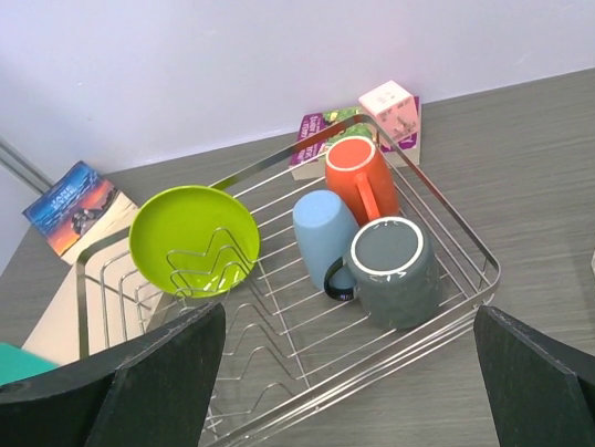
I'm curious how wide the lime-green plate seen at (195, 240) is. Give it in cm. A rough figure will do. 15 cm
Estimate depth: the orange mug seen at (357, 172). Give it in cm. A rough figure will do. 46 cm
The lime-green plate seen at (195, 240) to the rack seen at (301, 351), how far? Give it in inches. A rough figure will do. 7 in
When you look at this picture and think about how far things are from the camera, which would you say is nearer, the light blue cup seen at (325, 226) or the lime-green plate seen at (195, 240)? the light blue cup
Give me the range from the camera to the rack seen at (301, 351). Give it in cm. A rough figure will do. 51 cm
